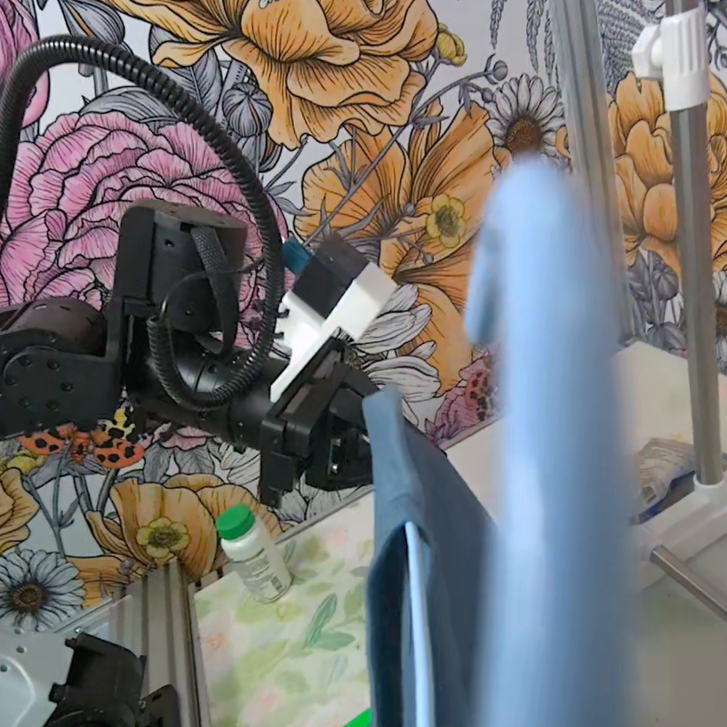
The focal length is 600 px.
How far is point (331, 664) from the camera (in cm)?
57.7
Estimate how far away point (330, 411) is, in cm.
35.6
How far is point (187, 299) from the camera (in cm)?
35.7
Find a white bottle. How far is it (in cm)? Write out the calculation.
Location: (248, 545)
Endpoints: (227, 511), (280, 595)
Apparent size = sqrt((280 - 227)^2 + (595 - 511)^2) = 99 px
True size ≈ 10.9 cm
Depth = focal length * true size / apparent size = 600 * 10.9 / 99 = 66.1 cm
